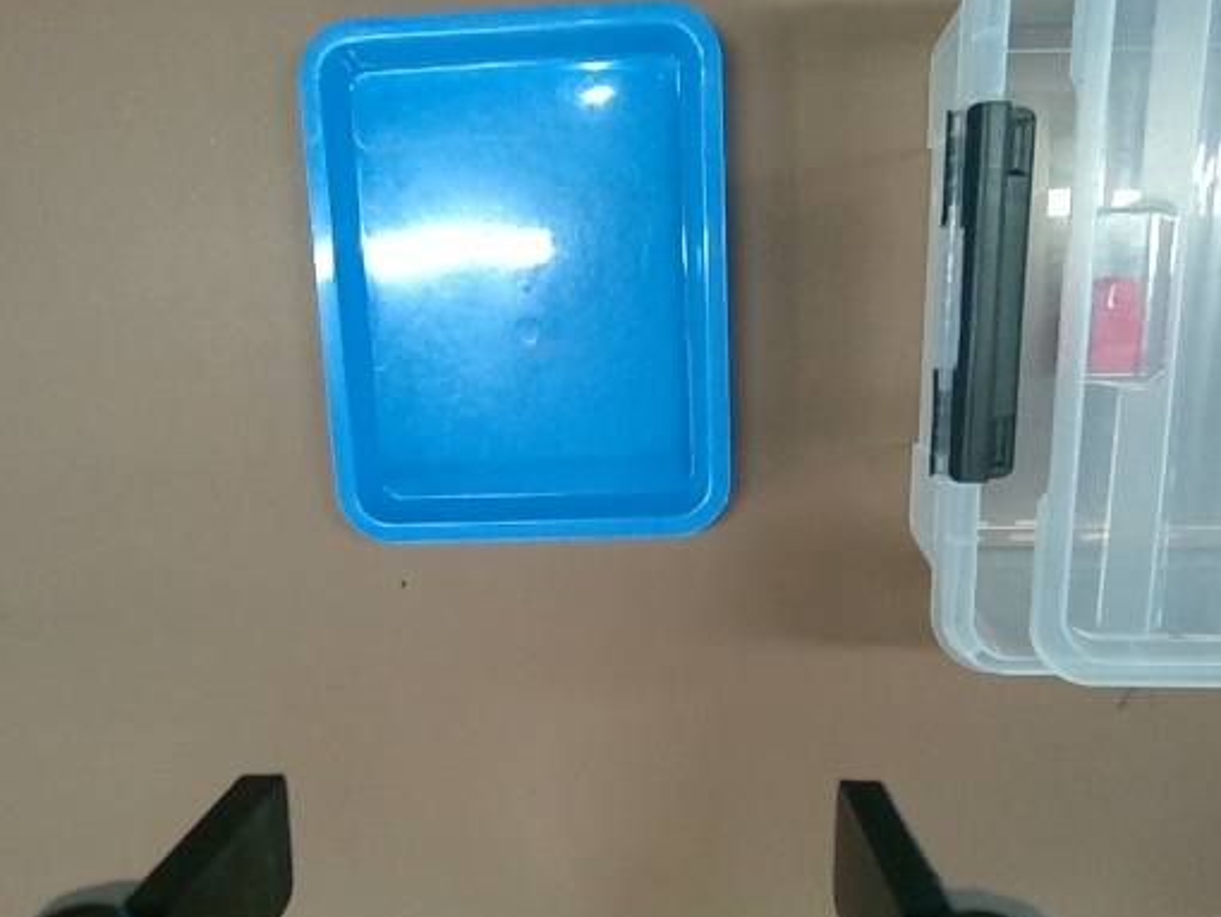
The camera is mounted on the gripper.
### Tell me if the blue tray would slide into a 590 mm opening without touching the sides.
[1] Yes
[2] No
[1]

